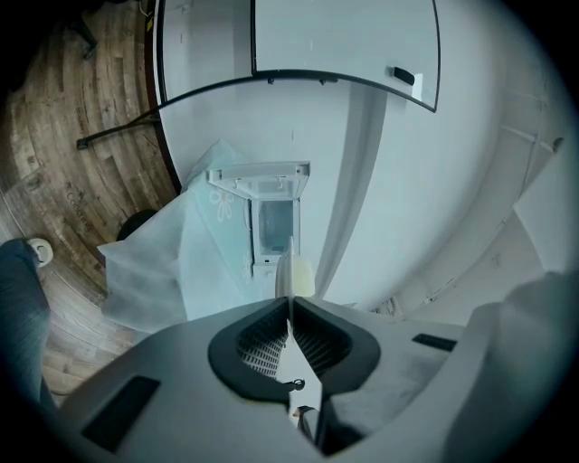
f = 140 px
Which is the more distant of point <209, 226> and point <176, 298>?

For point <209, 226> versus point <176, 298>, the deeper object is point <209, 226>.

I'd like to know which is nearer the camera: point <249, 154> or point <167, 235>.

Of point <249, 154> and point <167, 235>, the shallower in depth is point <167, 235>.

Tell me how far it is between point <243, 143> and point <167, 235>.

The straight-line distance between point <243, 143> and point <167, 235> is 787mm.

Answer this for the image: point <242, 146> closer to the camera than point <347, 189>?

yes

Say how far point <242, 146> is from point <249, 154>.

The direct distance between point <242, 146> and point <249, 154> works out to 66mm.

